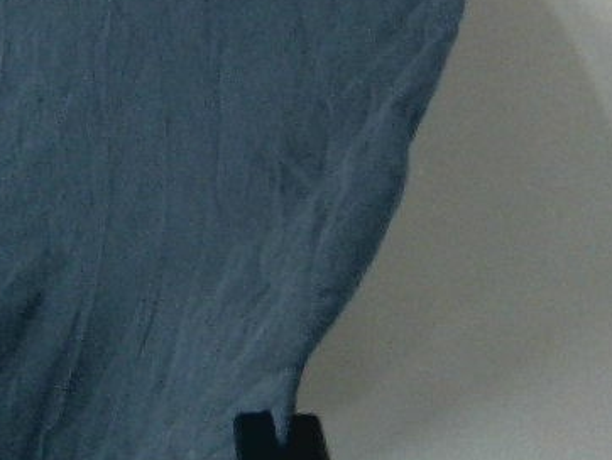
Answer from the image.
### From pixel (470,264), how far is pixel (27,251)? Answer in cm.
19 cm

### Where along the depth axis is pixel (364,51), counting from the camera? Answer in cm.
30 cm

### Which is farther from the spot the photo was taken from, pixel (27,251) or pixel (601,178)?
Pixel (27,251)

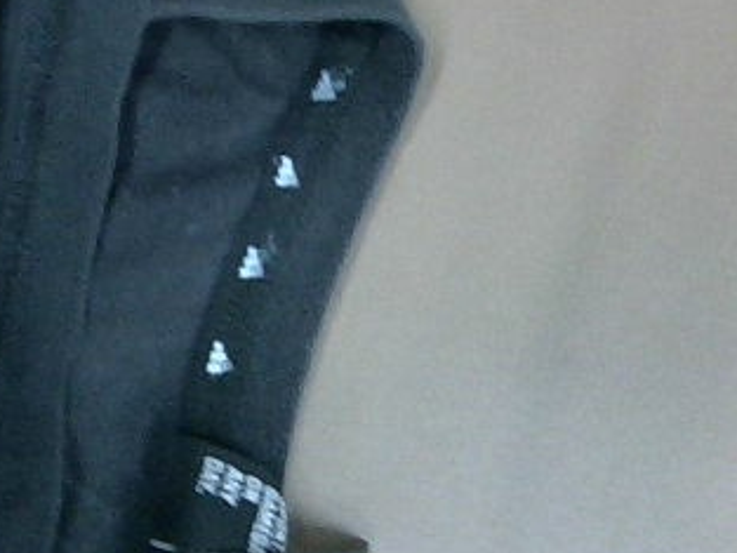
### From pixel (505,102), how far is pixel (406,5)? Answer in cm.
3 cm

### Where along the depth axis is pixel (505,102), counting from the camera? Answer in cm.
26 cm

### Which is farther from the spot the photo was taken from, pixel (43,457) or pixel (526,156)?
Pixel (526,156)

